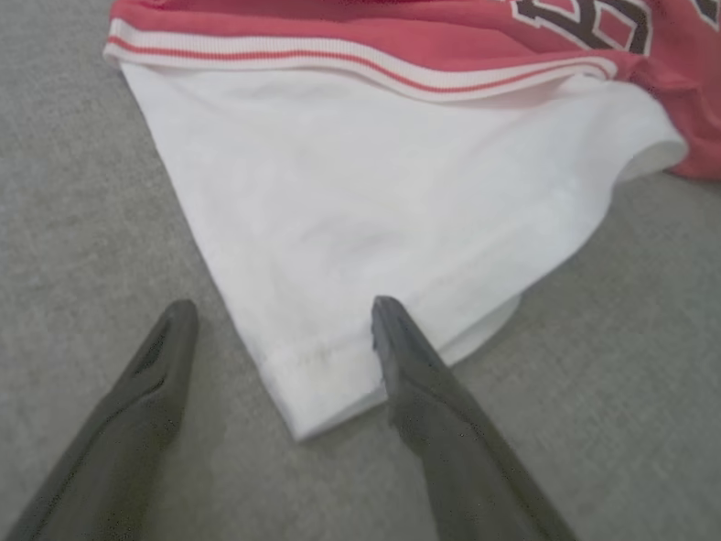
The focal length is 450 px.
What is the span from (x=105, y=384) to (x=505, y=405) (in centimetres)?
8.9

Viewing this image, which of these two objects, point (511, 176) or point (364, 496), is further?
point (511, 176)

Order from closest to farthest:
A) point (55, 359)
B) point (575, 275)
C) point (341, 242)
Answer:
point (55, 359), point (341, 242), point (575, 275)

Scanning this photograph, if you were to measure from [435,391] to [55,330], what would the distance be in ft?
0.245

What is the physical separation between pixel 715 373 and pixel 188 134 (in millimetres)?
168

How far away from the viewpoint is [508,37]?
169 millimetres

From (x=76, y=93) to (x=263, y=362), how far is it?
96mm

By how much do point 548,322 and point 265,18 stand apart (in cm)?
13.1

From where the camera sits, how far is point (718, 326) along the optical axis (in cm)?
15.8

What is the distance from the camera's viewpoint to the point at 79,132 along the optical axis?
10.9cm

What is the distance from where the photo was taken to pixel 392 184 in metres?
0.126

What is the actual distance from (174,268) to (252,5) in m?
0.104

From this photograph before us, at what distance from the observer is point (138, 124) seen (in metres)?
0.117

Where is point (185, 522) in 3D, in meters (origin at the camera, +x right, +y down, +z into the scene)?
(-0.031, 0.045, 0.075)

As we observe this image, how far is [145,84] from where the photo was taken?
120mm

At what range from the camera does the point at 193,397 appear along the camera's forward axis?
0.086 m

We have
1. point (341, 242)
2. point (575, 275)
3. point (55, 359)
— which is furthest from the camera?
point (575, 275)

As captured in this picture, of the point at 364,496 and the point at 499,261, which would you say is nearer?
the point at 364,496

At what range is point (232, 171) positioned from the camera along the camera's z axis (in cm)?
11.3

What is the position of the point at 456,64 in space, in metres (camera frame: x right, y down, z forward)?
(0.032, -0.070, 0.158)

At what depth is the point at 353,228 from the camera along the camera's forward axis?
11.4 cm

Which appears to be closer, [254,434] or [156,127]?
[254,434]

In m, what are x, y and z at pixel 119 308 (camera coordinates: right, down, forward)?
(-0.051, 0.008, 0.089)
